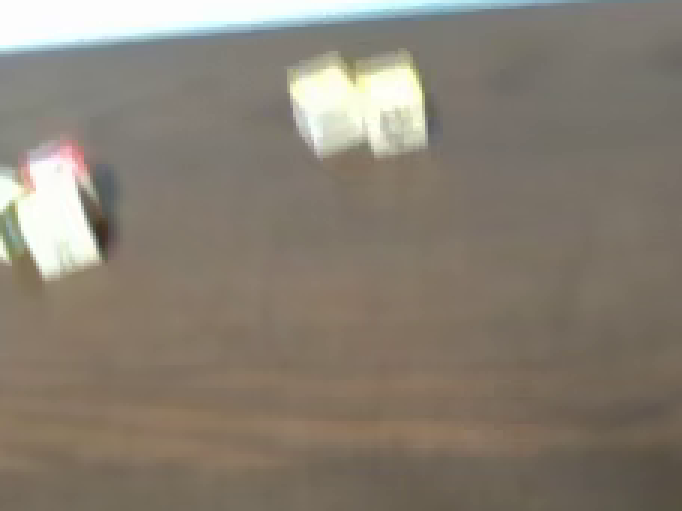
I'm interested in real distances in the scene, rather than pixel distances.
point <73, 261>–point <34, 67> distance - 8.2 inches
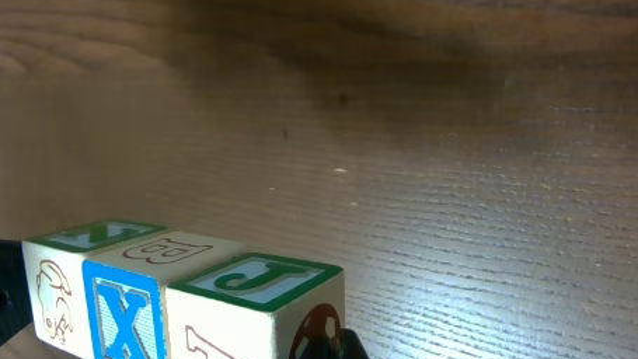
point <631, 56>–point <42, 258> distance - 7.9 inches
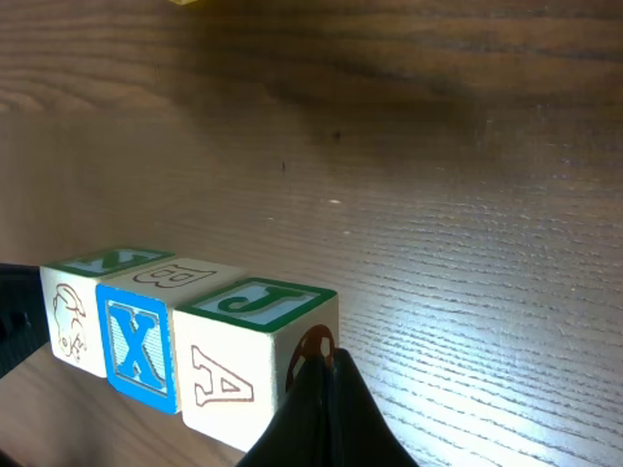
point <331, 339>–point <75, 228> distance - 12.8 inches
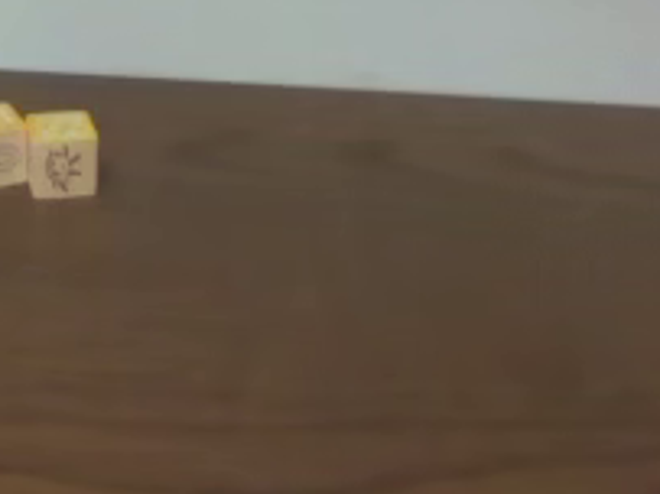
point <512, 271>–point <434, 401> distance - 4.0 inches
